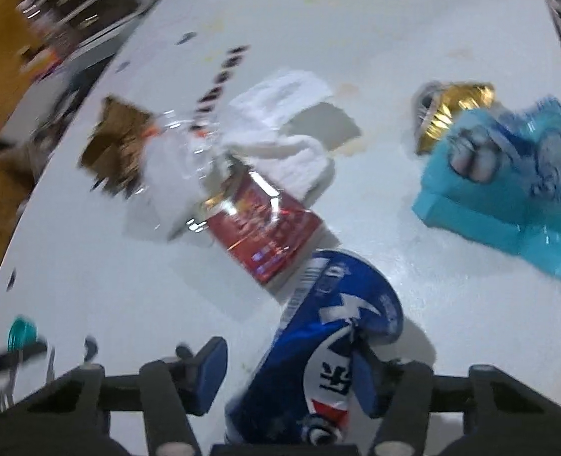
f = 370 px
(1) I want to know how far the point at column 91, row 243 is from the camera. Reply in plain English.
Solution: I'd say 36.6 cm.
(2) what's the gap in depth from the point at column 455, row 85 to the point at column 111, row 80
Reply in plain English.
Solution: It's 34.0 cm deeper.
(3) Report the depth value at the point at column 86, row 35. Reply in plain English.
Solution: 77.7 cm or so.
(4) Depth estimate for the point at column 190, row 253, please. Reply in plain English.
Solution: Approximately 29.2 cm.
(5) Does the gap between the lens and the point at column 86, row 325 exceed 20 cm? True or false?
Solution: True.
